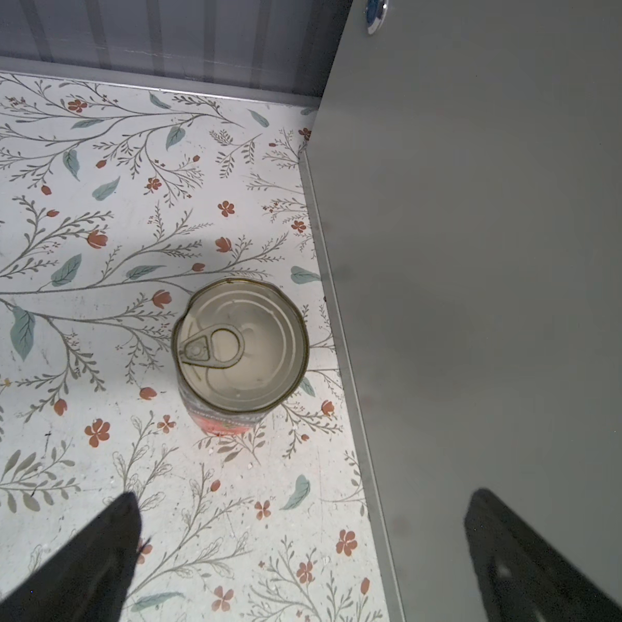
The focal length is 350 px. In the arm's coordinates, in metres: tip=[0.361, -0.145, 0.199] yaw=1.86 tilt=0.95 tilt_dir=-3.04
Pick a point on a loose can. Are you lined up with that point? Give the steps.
Loose can: pixel (241, 345)
Going straight down, the gripper lands at: (237, 503)
Error right in the image ≈ -0.014 m
Error up in the image ≈ 0.073 m
Image right, in the arm's axes = (cos(yaw), sin(yaw)) = (cos(1.86), sin(1.86)) = (-0.285, 0.958)
Image up, in the arm's axes = (-sin(yaw), cos(yaw)) = (-0.958, -0.285)
Move = error right × image right + error up × image up = -0.014 × (-0.285, 0.958) + 0.073 × (-0.958, -0.285) = (-0.066, -0.034) m
Target = tip + move = (0.361, -0.145) + (-0.066, -0.034) = (0.295, -0.179) m
Distance to move = √((-0.066)² + (-0.034)²) = 0.074 m
Lined up (within 0.02 m)? 0.074 ≥ 0.02, so no
